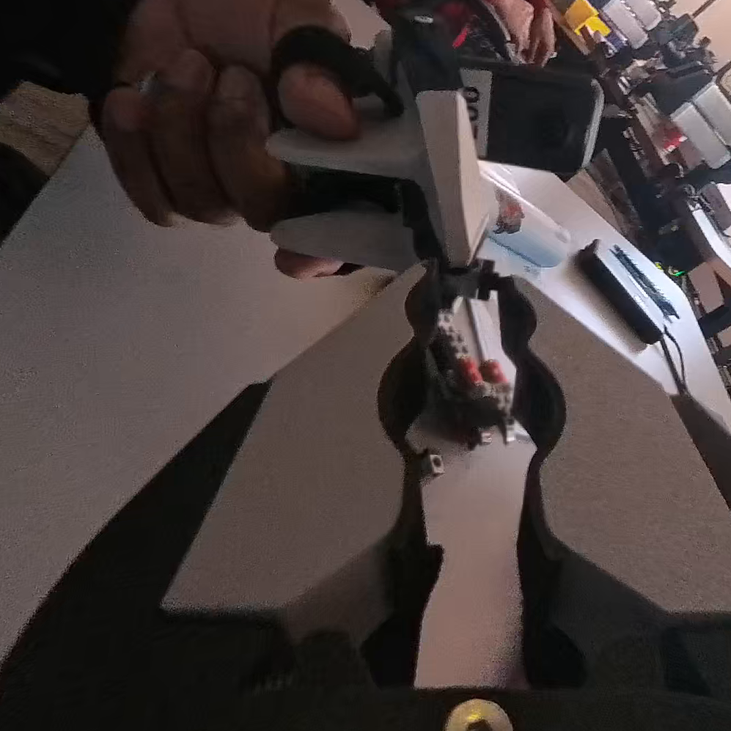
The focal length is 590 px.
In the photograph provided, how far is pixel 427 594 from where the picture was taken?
10.51 inches

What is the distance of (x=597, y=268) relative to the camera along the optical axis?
60.2cm

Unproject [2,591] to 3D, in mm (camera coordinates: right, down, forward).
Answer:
(-94, 60, 187)

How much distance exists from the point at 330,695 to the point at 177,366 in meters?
0.21

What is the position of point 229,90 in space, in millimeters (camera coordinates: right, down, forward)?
(-42, -92, 203)

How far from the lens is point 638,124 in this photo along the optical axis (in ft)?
4.99

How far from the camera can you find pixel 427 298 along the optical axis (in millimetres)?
127

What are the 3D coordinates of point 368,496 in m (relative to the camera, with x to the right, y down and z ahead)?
(0.001, 0.017, 0.079)

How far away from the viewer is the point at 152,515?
81 mm

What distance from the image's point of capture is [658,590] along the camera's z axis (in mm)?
63

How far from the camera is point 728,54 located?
413.2 centimetres

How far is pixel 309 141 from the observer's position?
0.568 ft

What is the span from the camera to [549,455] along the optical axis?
0.268ft
